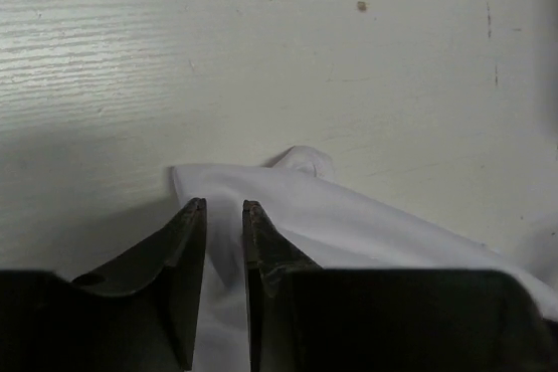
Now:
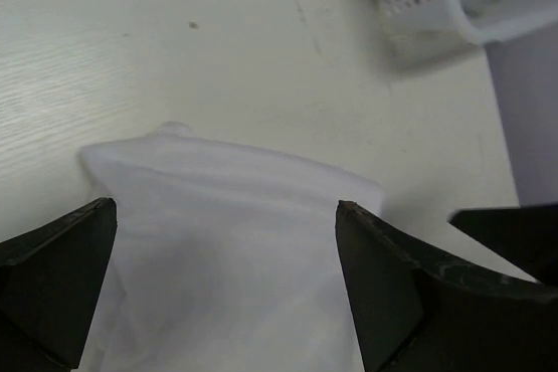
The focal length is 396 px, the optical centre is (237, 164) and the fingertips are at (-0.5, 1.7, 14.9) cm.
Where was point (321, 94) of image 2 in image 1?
[485, 141]
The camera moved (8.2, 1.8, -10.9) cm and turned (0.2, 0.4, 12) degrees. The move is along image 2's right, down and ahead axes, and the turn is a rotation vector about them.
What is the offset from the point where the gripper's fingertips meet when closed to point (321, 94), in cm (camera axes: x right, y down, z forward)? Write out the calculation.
In image 1: (485, 141)
Lens distortion: small
Corrected for the turn = (485, 141) rotated by (-0.2, -0.4, -12) degrees = (471, 92)
Parallax in x = 471 − 321 = 150 px
Pixels from centre = 471 − 237 = 234 px
Depth = (focal length × move right − pixels from centre × move ahead) ÷ parallax = (396 × 8.2 − 234 × (-10.9)) ÷ 150 = (3247.2 − (-2550.6)) ÷ 150 = 5797.8 ÷ 150 = 38.7 cm
Right of the camera = (x − centre x) × depth ÷ focal length = (321 − 237) × 38.7 ÷ 396 = 8.2 cm
Down from the camera = (y − centre y) × depth ÷ focal length = (94 − 164) × 38.7 ÷ 396 = -6.8 cm
Offset = (right, down, depth) − fingertips = (8.2, -6.8, 38.7) − (-0.5, 1.7, 14.9) = (8.7, -8.5, 23.8) cm
Between the fingers? no
